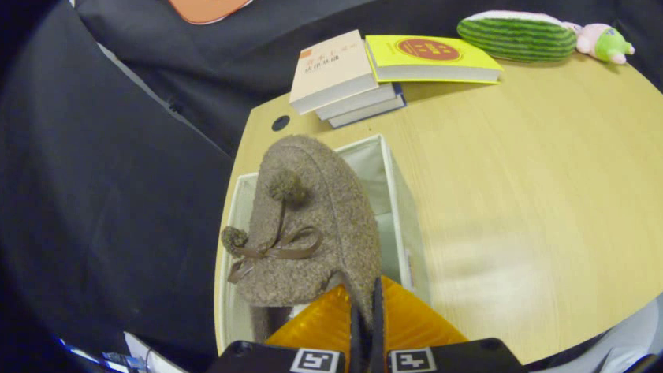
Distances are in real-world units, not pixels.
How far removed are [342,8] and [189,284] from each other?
1124mm

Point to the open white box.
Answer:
(396, 183)

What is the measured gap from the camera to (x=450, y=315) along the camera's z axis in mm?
265

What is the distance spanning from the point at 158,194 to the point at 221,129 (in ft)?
1.212

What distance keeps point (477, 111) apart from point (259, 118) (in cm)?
60.0

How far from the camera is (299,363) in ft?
0.209

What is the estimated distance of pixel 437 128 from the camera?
17.03 inches

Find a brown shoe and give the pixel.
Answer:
(313, 223)

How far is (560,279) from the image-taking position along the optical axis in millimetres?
209

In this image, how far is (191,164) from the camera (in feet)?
2.729

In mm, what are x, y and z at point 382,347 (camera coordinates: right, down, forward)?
(16, 68, 76)

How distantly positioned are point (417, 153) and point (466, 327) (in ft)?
1.070

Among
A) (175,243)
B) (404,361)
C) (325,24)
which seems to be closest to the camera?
(404,361)

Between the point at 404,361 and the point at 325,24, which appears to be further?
the point at 325,24

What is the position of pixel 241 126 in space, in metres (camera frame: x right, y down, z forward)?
(-0.343, -0.254, 0.911)

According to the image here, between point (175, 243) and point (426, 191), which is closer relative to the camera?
point (426, 191)

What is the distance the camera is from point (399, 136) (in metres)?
0.463

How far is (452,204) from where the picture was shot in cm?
34.6

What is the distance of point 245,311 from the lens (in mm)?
234
